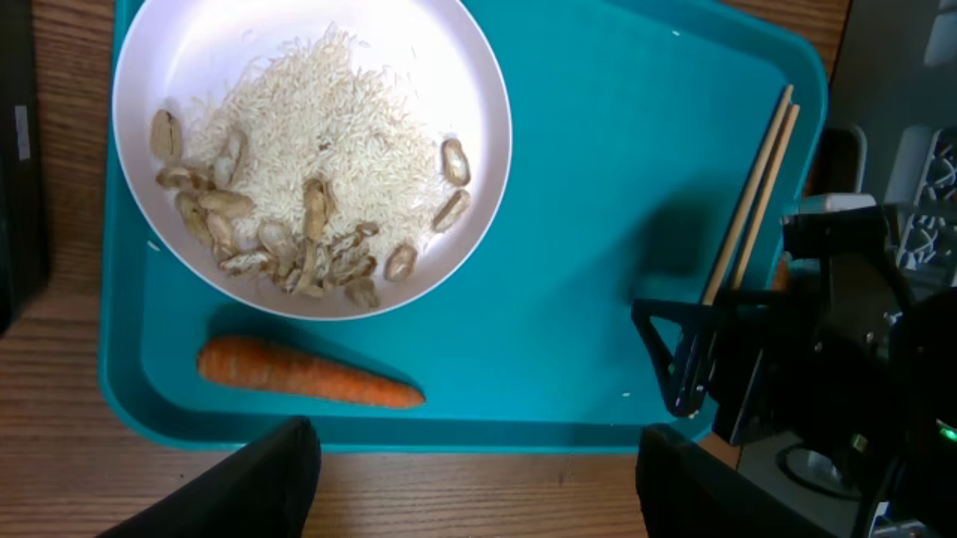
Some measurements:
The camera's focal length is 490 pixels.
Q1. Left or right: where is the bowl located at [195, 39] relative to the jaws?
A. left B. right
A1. A. left

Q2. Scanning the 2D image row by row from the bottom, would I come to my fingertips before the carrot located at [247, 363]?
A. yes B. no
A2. A. yes

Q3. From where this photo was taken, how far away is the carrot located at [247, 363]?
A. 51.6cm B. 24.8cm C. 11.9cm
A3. B. 24.8cm

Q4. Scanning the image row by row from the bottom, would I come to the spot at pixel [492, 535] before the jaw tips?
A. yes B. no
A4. A. yes

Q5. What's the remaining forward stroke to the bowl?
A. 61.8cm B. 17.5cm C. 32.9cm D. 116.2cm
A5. B. 17.5cm

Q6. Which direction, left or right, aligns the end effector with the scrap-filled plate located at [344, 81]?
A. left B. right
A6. A. left

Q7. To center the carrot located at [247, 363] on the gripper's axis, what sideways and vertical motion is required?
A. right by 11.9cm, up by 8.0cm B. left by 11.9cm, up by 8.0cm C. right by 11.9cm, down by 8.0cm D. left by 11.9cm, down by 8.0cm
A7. D. left by 11.9cm, down by 8.0cm

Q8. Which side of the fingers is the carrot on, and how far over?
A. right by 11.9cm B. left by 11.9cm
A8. B. left by 11.9cm

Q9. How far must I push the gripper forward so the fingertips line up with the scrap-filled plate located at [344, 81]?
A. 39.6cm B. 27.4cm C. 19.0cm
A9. C. 19.0cm

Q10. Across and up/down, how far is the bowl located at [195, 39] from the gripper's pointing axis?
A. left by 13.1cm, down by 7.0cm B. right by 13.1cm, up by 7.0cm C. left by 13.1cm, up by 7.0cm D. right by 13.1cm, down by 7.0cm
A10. C. left by 13.1cm, up by 7.0cm

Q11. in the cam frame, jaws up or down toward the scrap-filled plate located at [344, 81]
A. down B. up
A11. B. up

